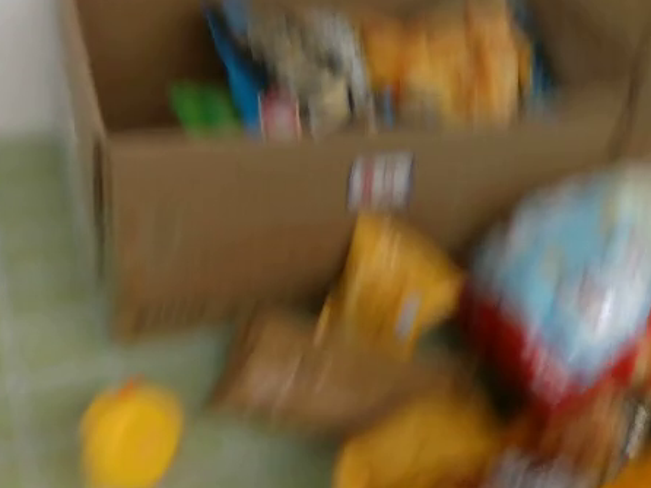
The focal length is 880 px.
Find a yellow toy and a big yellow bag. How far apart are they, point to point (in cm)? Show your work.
Yellow toy: at (130, 425), depth ≈ 41.7 cm
Big yellow bag: at (400, 287), depth ≈ 48.5 cm
Offset in the image plane ≈ 13.7 cm
Depth offset = 48.5 - 41.7 = 6.8 cm
Total distance = √(offset in the image plane² + depth offset²) = √(13.7² + 6.8²) = 15.3 cm
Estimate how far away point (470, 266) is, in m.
0.521
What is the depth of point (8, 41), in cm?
58.2
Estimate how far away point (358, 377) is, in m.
0.469
